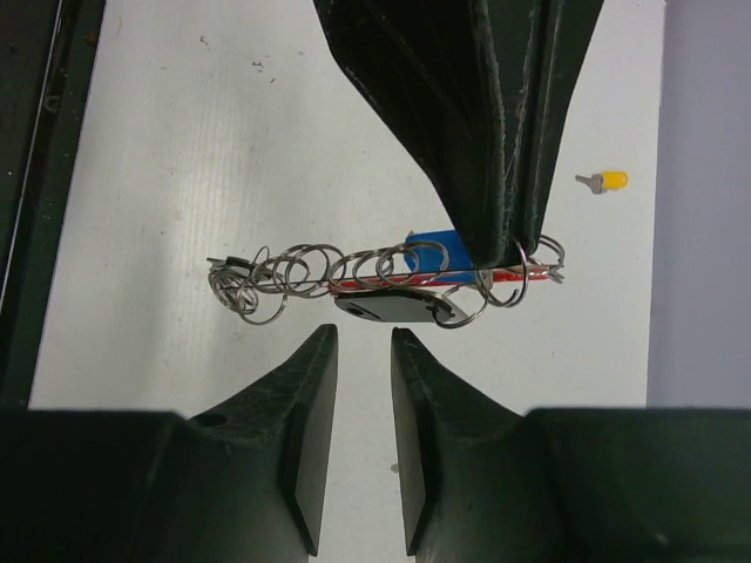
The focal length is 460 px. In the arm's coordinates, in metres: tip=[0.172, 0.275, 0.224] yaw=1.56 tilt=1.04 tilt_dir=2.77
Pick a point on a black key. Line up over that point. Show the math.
Black key: pixel (387, 309)
Going straight down, the gripper lands at: (210, 324)
Offset right in the image ≈ 0.008 m
Offset up in the image ≈ 0.009 m
Image right, in the arm's axes = (cos(yaw), sin(yaw)) = (cos(1.56), sin(1.56)) = (0.011, 1.000)
Image up, in the arm's axes = (-sin(yaw), cos(yaw)) = (-1.000, 0.011)
Move = offset right × image right + offset up × image up = 0.008 × (0.011, 1.000) + 0.009 × (-1.000, 0.011) = (-0.009, 0.008) m
New position = tip + move = (0.172, 0.275) + (-0.009, 0.008) = (0.163, 0.283) m
Length of the move = √((-0.009)² + 0.008²) = 0.012 m
Lined up to begin with (within 0.02 m)? 0.012 < 0.02, so yes
